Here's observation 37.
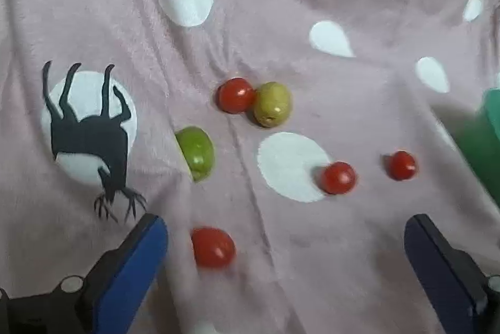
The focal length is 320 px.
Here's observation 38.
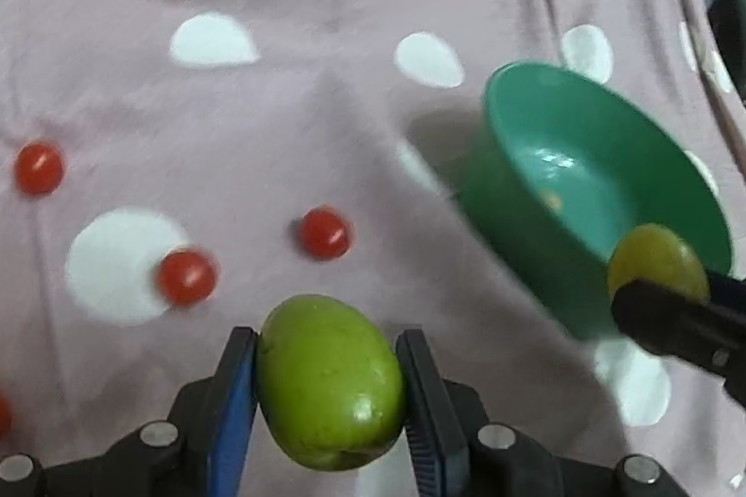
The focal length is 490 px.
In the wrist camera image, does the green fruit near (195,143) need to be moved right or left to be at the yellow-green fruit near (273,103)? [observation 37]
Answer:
right
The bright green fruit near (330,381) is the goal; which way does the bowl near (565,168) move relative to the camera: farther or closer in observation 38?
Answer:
closer
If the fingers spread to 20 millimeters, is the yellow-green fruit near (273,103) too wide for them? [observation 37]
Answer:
yes
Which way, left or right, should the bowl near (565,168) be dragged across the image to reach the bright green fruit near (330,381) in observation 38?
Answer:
left
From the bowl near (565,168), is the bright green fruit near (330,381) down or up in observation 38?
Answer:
down
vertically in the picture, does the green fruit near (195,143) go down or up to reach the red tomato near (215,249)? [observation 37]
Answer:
down
